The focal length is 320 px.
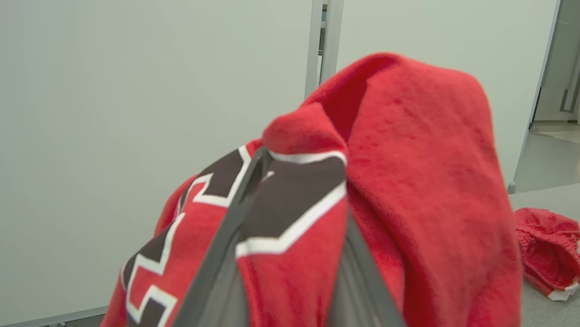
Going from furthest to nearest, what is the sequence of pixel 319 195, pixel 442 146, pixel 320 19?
1. pixel 320 19
2. pixel 442 146
3. pixel 319 195

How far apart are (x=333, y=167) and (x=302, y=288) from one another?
0.029 metres

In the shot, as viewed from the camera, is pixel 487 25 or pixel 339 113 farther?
pixel 487 25

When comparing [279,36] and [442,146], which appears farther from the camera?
[279,36]

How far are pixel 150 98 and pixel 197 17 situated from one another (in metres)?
0.193

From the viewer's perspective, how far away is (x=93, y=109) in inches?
23.43

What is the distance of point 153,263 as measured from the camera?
0.094 metres

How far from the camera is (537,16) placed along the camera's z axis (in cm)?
110.8

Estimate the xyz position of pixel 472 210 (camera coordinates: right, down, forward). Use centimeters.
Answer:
(5.2, 1.3, 9.3)

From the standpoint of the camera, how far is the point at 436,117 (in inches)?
3.80

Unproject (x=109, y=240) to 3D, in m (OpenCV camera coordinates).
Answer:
(-0.392, 0.168, 0.689)

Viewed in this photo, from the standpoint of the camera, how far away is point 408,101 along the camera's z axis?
95 mm

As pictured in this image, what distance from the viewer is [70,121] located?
0.585 meters

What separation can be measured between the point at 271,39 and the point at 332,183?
701mm

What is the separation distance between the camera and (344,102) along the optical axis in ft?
0.329

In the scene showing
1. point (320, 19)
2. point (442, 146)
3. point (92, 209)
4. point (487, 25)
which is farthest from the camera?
point (487, 25)

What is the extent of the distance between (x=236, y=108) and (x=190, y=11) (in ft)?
0.740

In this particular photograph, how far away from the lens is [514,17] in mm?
1055

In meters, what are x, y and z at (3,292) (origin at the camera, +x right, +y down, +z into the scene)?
(-0.582, 0.264, 0.624)

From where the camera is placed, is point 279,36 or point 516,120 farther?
point 516,120

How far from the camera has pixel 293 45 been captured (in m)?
0.738

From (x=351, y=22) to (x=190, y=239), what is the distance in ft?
2.671

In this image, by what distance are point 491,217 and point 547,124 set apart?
5.172 metres
